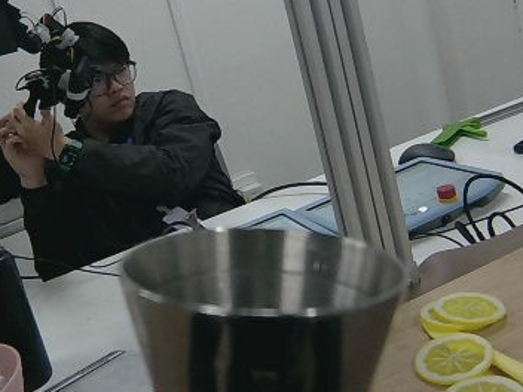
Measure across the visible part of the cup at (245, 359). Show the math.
True span ≈ 5.2 cm
Edge pixels: (146, 359), (378, 359)
Span in pixels = 378 - 146 = 232 px
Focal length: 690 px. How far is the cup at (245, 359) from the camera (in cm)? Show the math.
Depth = focal length * true span / span in pixels = 690 * 5.2 / 232 = 15.5 cm
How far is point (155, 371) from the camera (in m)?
0.16
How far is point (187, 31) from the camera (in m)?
2.75
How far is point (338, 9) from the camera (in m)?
0.64
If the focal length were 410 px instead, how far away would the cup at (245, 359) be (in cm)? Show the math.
Depth = focal length * true span / span in pixels = 410 * 5.2 / 232 = 9.2 cm
